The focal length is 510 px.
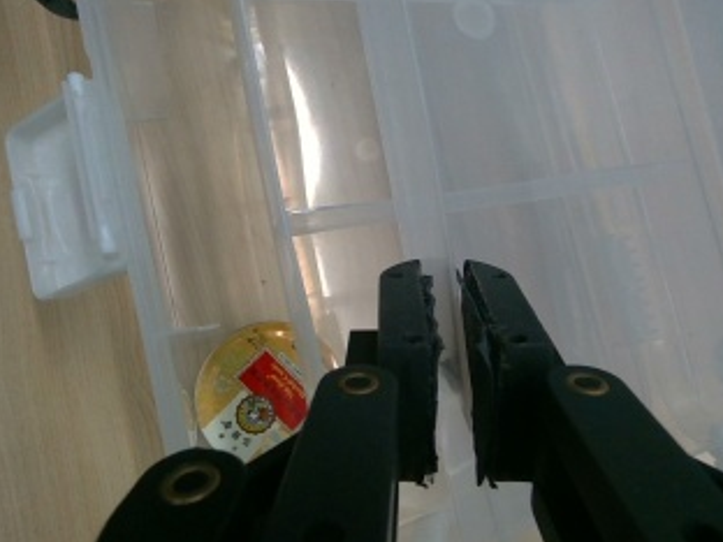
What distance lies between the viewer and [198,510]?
5.4cm

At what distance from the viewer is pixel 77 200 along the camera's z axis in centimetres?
19.1

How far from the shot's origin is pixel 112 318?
0.252 m

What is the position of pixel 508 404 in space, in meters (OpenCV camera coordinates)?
(0.022, 0.020, 0.075)

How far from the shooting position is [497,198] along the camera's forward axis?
177 mm

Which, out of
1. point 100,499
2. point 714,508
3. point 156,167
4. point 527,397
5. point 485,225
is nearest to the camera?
point 714,508

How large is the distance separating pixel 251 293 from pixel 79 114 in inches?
4.85

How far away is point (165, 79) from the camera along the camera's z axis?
280mm

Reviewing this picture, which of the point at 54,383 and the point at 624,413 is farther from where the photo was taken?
the point at 54,383

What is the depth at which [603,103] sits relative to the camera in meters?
0.195

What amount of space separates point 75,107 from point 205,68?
13.0cm

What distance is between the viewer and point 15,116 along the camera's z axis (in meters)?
0.256

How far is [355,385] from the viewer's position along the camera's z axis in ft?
0.234

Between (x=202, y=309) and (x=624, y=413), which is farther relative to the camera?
(x=202, y=309)

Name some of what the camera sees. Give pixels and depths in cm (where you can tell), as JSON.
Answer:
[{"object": "latch", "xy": [52, 211], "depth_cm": 20.0}, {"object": "thin clear divider wall", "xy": [418, 133]}]

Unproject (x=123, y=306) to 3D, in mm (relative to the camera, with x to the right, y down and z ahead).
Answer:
(-115, 18, 255)

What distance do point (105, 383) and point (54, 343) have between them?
0.029 m

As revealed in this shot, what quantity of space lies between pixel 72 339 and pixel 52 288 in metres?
0.064
